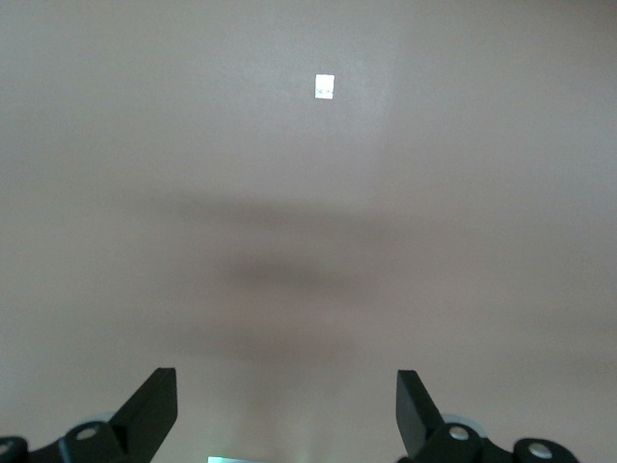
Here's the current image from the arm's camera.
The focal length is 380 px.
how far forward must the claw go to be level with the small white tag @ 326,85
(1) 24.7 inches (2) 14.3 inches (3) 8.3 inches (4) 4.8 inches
2
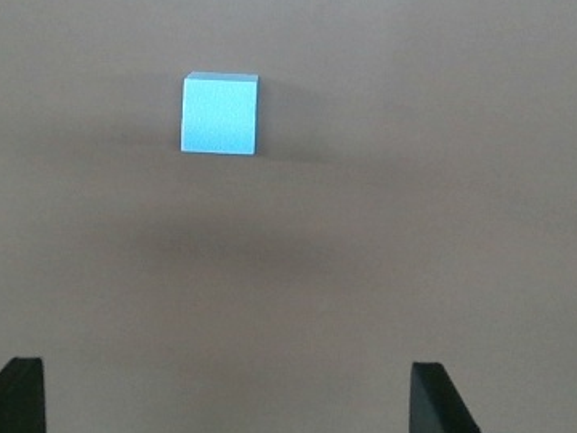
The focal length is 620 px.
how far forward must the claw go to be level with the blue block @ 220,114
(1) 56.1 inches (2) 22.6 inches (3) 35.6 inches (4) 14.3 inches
4
